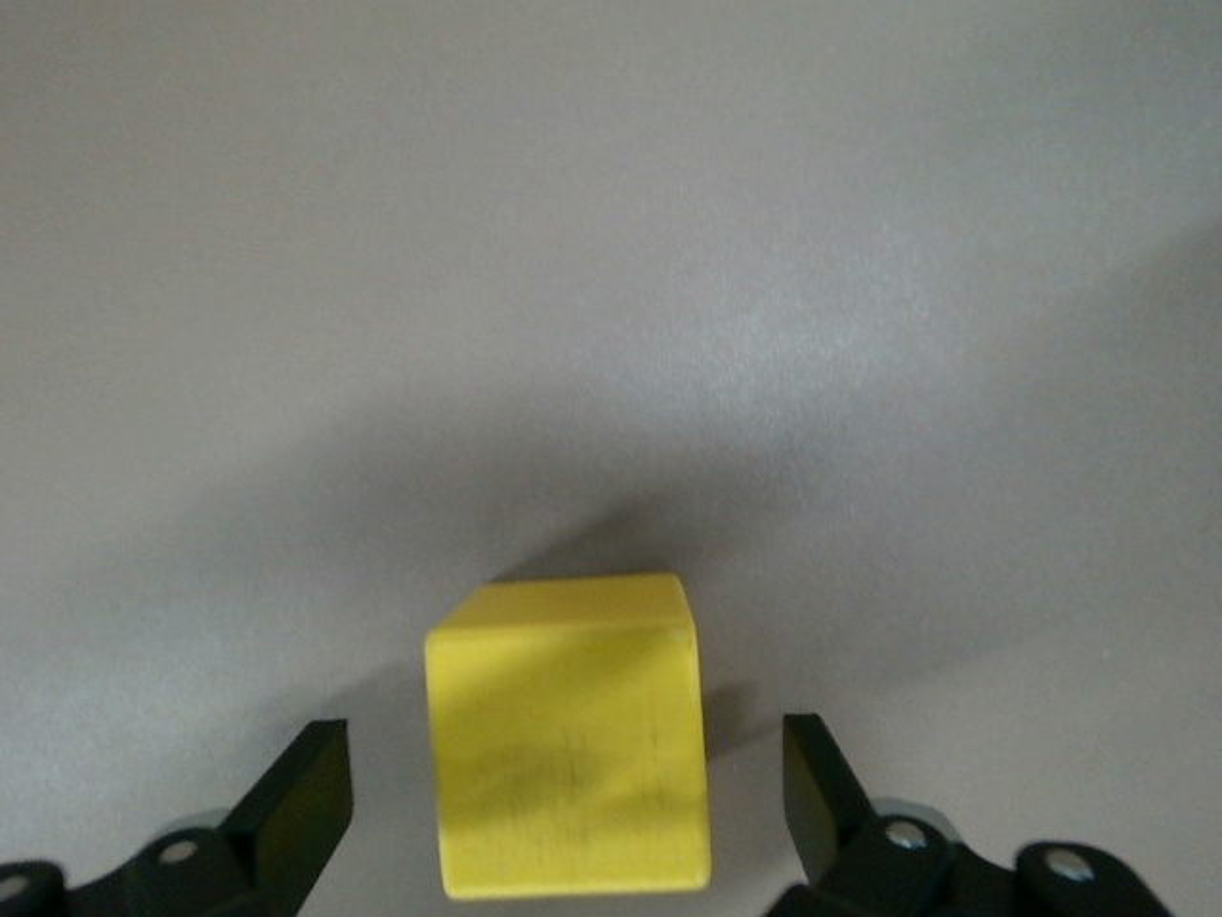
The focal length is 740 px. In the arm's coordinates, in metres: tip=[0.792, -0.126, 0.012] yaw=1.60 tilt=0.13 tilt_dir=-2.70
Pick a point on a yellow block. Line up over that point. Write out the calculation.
Yellow block: at (571, 736)
Going straight down, the gripper lands at: (567, 730)
Error right in the image ~ 0.004 m
Error up in the image ~ 0.008 m
Image right, in the arm's axes = (cos(yaw), sin(yaw)) = (cos(1.60), sin(1.60)) = (-0.029, 1.000)
Image up, in the arm's axes = (-sin(yaw), cos(yaw)) = (-1.000, -0.029)
Move = error right * image right + error up * image up = 0.004 * (-0.029, 1.000) + 0.008 * (-1.000, -0.029) = (-0.008, 0.004) m
Goal = tip + move = (0.792, -0.126) + (-0.008, 0.004) = (0.784, -0.122) m
Length of the move = sqrt((-0.008)**2 + 0.004**2) = 0.009 m
Lined up before the move (within 0.02 m)? 0.009 < 0.02, so yes
